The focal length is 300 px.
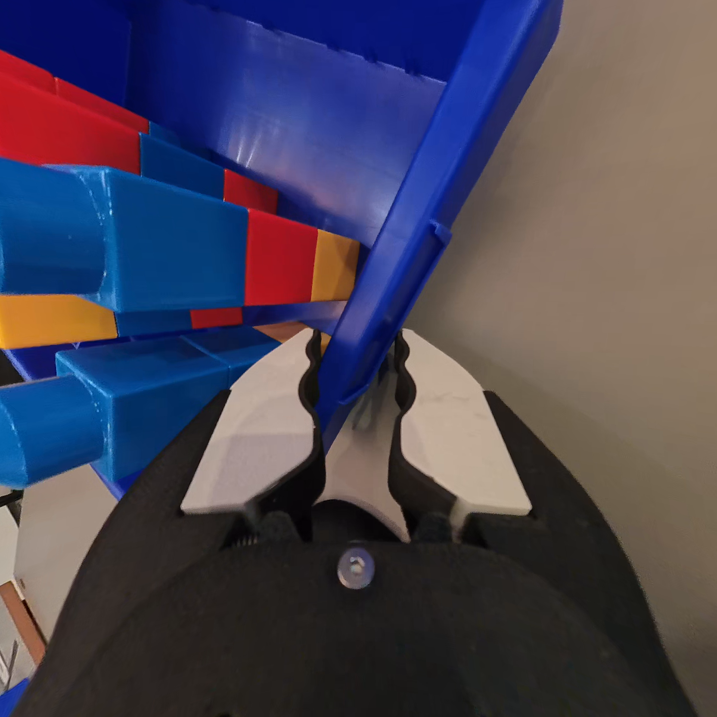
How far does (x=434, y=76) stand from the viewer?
0.120 meters

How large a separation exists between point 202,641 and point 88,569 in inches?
1.08

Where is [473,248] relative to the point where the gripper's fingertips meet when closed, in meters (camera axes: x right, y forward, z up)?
(0.053, -0.005, 0.040)

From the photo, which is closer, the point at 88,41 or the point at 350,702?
the point at 350,702

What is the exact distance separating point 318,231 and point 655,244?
0.406ft

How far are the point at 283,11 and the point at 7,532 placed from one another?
17.797ft

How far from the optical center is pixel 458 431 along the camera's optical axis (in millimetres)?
79

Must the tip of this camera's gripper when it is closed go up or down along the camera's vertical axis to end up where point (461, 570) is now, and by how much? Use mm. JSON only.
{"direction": "down", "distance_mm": 45}

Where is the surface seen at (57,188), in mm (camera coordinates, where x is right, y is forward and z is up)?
(-61, 61, 35)

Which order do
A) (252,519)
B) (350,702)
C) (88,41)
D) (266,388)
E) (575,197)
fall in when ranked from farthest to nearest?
(88,41) → (575,197) → (266,388) → (252,519) → (350,702)

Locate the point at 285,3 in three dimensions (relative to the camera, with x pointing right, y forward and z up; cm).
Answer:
(-3.2, 13.1, 15.5)

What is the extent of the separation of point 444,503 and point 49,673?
6.6cm

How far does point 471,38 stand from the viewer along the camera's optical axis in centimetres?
7.7

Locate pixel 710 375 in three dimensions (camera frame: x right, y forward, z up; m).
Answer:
(0.127, 0.108, -0.006)

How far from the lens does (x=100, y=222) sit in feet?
0.216

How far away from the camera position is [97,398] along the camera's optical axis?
3.26 inches

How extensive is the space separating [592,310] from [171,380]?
0.514 feet

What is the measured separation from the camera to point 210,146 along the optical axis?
189mm

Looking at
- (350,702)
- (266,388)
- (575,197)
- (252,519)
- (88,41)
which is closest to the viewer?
(350,702)

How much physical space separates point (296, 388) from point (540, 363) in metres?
0.108

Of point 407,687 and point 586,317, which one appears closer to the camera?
point 407,687

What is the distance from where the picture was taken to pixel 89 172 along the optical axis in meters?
0.063

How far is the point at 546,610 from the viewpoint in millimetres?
44

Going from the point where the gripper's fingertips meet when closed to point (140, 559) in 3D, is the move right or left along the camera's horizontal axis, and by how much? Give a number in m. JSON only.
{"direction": "left", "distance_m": 0.039}

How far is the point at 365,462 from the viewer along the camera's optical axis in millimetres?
188

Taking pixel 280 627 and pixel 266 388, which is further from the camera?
pixel 266 388

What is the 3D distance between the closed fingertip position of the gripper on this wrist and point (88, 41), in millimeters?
267
